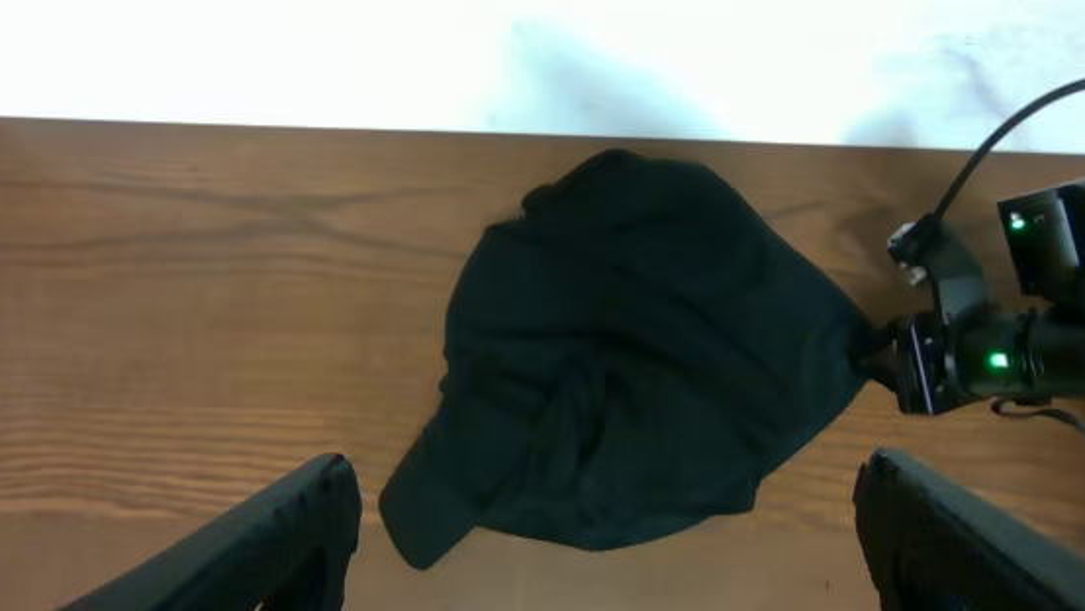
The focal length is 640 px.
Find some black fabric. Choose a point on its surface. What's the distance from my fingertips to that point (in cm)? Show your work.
Where the fingertips would meet: pixel (603, 484), depth ≈ 9.5 cm
Black fabric: pixel (651, 335), depth ≈ 50.0 cm
Forward = object depth - fingertip depth = 50.0 - 9.5 = 40.5 cm
Right of the fingertips ≈ 3.3 cm
Down from the fingertips ≈ 2.6 cm
Straight-line distance = sqrt(forward^2 + right^2 + down^2) = sqrt(40.5^2 + 3.3^2 + 2.6^2) = 40.7 cm
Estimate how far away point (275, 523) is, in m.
0.074
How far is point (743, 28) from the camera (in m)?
0.501
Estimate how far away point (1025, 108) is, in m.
0.558
